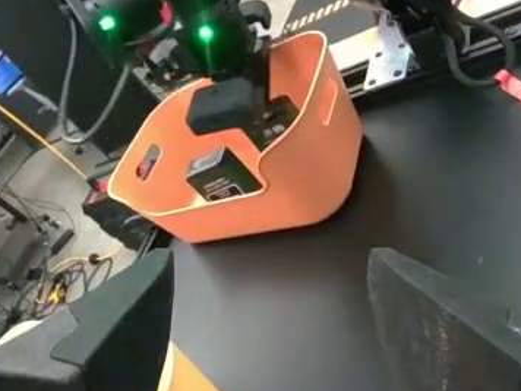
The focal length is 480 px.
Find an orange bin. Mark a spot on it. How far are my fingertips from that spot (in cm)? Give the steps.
Where the fingertips would meet: at (273, 268), depth ≈ 11.0 cm
Orange bin: at (305, 166), depth ≈ 41.9 cm
Forward = object depth - fingertip depth = 41.9 - 11.0 = 30.9 cm
Right of the fingertips ≈ 5.6 cm
Down from the fingertips ≈ -3.6 cm
Straight-line distance = sqrt(forward^2 + right^2 + down^2) = sqrt(30.9^2 + 5.6^2 + (-3.6)^2) = 31.6 cm
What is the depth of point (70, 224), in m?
3.043
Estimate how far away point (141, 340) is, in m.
0.080
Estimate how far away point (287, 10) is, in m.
3.044
